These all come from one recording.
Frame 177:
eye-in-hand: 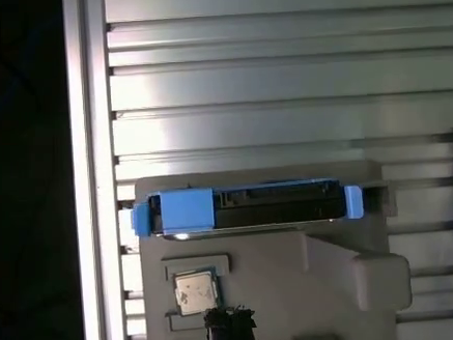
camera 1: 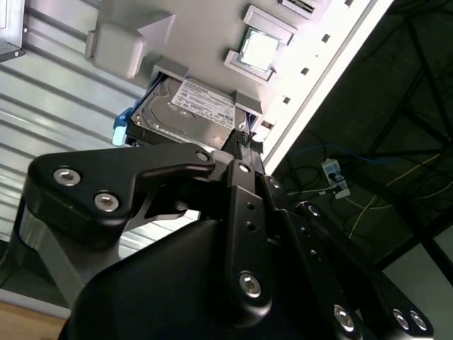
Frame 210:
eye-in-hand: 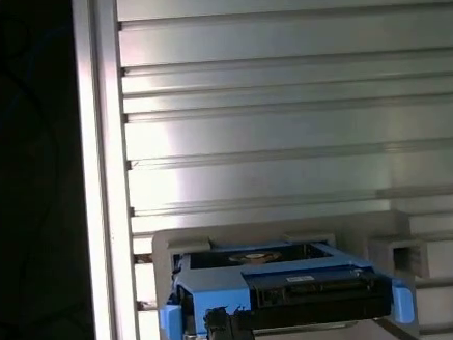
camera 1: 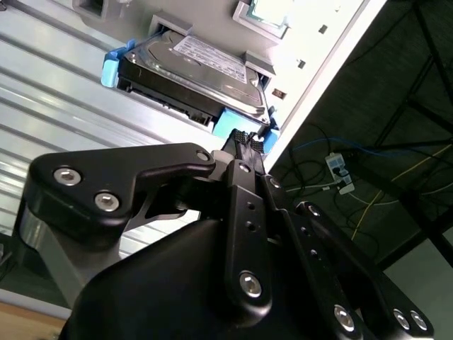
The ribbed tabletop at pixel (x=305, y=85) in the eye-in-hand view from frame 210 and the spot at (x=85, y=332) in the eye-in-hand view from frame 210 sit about 41.5 inches from each other.
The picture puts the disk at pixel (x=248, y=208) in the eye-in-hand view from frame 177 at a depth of 8.2 inches.
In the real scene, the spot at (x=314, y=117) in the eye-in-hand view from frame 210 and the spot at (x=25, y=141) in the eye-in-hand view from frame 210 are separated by 40.0 inches, point to point.
